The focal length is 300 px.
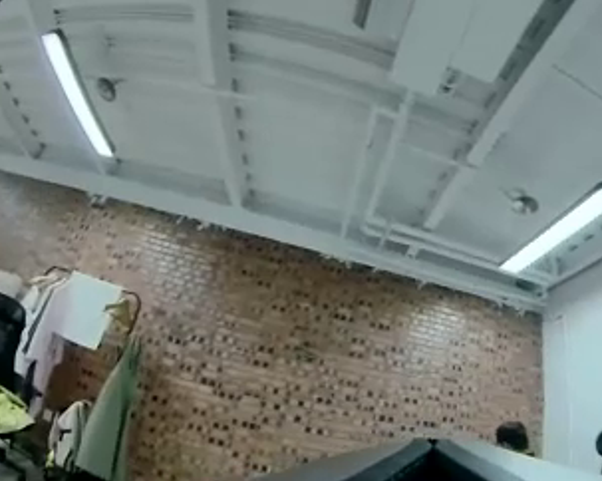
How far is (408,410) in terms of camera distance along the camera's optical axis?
6.682 ft

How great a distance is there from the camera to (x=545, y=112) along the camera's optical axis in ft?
4.483

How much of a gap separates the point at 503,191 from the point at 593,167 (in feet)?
2.288

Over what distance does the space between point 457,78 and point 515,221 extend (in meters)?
1.374

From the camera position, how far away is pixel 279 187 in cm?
294.1

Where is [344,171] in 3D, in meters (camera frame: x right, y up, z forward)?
(0.332, 0.560, 2.477)

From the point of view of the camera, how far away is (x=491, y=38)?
3.391ft

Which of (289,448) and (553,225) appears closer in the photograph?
(553,225)

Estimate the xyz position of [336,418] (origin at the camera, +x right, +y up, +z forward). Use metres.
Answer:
(0.189, -1.338, 2.056)

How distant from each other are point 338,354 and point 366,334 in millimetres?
290

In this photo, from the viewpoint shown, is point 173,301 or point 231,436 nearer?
point 231,436

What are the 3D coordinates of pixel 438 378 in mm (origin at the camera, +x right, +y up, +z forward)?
(1090, -1165, 2149)

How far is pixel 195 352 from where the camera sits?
7.791 ft

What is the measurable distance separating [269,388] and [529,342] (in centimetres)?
251.9

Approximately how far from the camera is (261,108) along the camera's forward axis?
7.492 feet

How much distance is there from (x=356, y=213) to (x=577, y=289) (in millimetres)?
2268

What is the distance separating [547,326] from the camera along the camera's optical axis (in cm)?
222.0

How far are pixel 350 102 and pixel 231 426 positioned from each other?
2.400 metres

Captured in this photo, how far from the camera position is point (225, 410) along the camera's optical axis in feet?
7.017

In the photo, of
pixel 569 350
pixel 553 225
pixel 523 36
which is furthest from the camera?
pixel 569 350

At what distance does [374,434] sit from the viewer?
196.5 cm

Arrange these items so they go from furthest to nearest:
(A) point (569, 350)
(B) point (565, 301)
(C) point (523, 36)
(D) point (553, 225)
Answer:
(B) point (565, 301), (A) point (569, 350), (D) point (553, 225), (C) point (523, 36)
